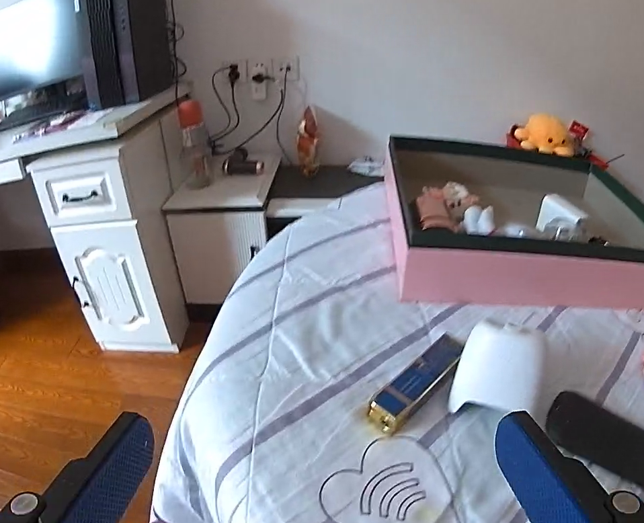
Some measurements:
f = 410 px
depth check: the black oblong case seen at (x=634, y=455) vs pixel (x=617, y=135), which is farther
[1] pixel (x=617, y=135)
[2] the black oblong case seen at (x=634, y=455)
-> [1] pixel (x=617, y=135)
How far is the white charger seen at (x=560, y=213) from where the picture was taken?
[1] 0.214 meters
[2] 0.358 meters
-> [2] 0.358 meters
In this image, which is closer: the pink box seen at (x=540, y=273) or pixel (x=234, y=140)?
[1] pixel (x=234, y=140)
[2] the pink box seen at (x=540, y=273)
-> [2] the pink box seen at (x=540, y=273)
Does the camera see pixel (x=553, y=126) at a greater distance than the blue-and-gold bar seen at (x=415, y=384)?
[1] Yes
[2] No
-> [1] Yes
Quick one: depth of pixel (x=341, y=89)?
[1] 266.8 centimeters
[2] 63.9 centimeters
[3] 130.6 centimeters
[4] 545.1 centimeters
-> [3] 130.6 centimeters
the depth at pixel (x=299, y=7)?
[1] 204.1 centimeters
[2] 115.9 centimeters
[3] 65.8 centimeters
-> [2] 115.9 centimeters
